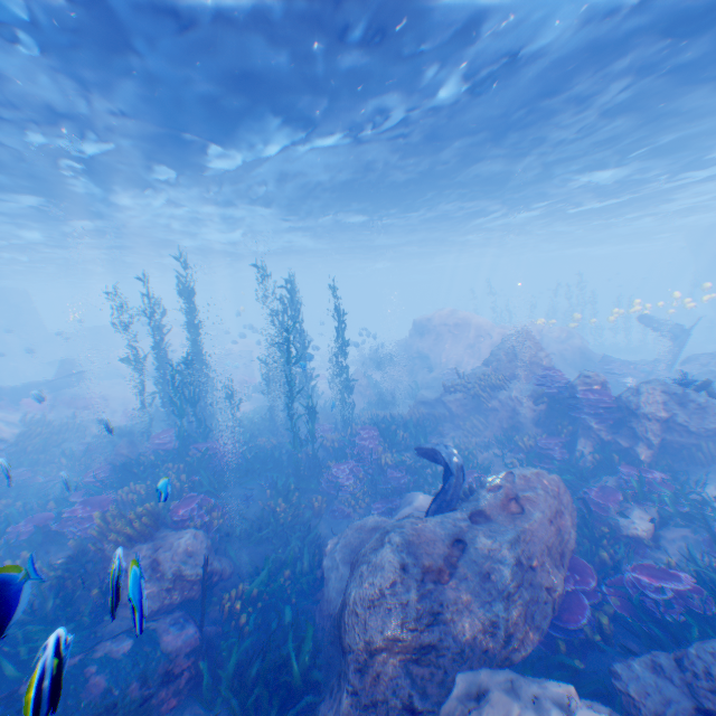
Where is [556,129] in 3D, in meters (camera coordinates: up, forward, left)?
(9.24, 14.45, -8.02)

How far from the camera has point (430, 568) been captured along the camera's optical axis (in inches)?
246

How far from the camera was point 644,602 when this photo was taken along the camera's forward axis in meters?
6.77

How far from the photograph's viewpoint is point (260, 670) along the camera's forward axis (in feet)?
19.9

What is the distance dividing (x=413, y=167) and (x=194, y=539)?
17396 millimetres

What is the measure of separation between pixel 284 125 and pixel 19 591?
46.5 feet

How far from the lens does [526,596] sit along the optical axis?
612 cm

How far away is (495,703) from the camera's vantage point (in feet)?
12.4

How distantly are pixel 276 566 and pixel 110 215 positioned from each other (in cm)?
2194

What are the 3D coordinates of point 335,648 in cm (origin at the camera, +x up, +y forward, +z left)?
(-538, 663, 42)

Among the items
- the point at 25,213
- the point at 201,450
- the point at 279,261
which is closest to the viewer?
the point at 201,450

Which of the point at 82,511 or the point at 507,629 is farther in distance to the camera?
the point at 82,511

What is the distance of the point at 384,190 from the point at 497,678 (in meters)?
21.0

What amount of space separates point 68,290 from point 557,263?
3571 inches

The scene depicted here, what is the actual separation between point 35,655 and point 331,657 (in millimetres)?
5203

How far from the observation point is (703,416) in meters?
9.84

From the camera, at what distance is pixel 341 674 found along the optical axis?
18.3 feet

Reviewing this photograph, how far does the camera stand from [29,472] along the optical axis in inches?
556

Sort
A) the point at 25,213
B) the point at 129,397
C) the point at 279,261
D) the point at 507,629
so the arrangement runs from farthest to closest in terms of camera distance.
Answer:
the point at 279,261 → the point at 129,397 → the point at 25,213 → the point at 507,629

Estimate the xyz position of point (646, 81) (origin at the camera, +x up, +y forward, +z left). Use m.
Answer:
(8.95, 11.58, -9.32)

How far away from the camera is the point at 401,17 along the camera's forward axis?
828 cm

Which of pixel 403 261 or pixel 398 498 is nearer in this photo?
pixel 398 498

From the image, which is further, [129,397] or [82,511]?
[129,397]
